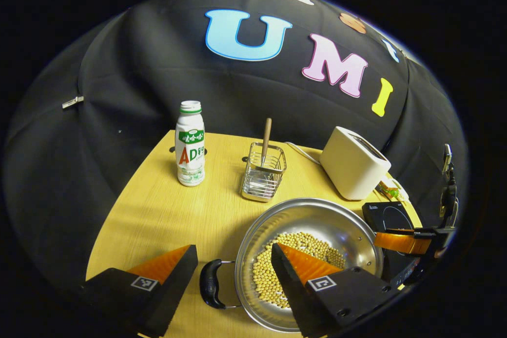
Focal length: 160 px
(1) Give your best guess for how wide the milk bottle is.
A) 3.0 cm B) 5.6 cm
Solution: B
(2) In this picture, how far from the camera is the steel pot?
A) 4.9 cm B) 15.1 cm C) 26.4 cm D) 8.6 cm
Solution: C
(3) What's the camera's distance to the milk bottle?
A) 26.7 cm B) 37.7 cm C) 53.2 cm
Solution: A
